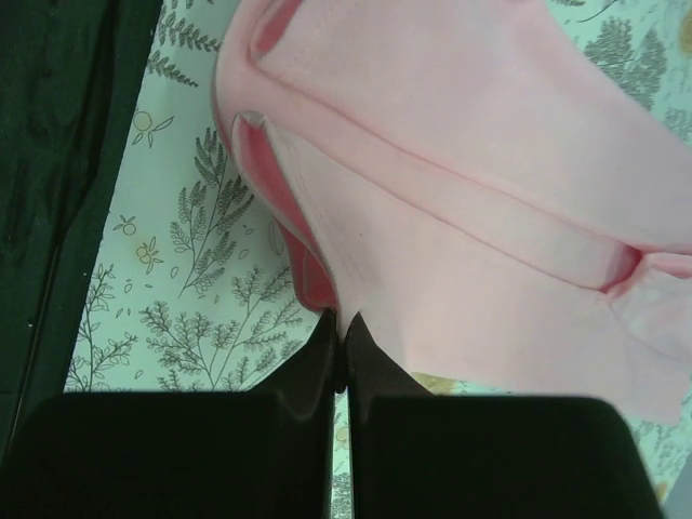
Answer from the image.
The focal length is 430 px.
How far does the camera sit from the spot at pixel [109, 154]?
The depth is 19.6 centimeters.

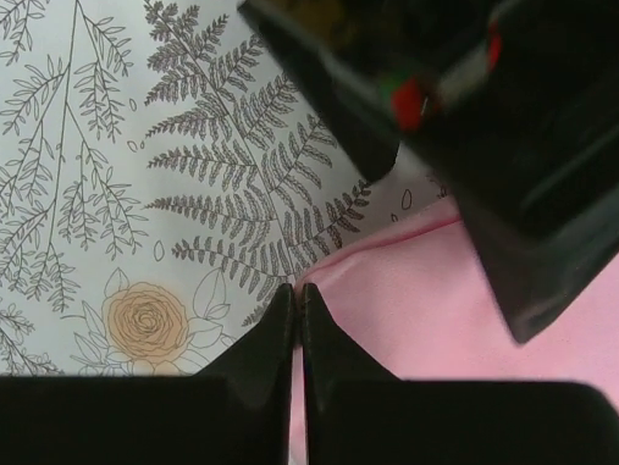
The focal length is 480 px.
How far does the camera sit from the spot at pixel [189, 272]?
The depth is 21.2 centimeters.

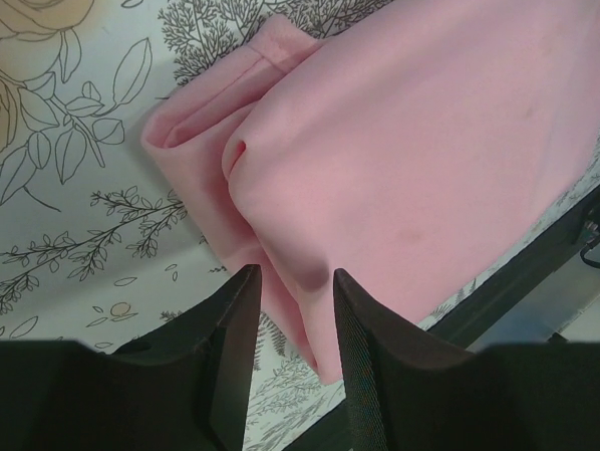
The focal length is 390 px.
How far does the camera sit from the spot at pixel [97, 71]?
The depth is 10.8 centimeters.

